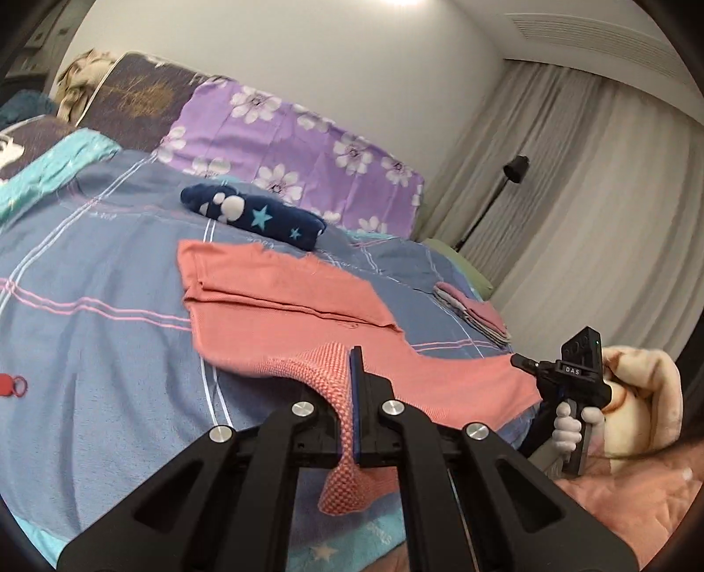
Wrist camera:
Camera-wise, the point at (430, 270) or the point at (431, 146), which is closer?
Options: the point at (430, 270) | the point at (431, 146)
the point at (430, 270)
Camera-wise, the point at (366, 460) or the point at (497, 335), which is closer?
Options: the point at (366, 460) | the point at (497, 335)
the point at (366, 460)
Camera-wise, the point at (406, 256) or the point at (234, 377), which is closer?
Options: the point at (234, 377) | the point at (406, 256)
the point at (234, 377)
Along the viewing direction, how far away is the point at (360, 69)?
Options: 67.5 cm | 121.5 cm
121.5 cm
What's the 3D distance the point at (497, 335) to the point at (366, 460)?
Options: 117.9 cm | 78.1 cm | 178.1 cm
78.1 cm
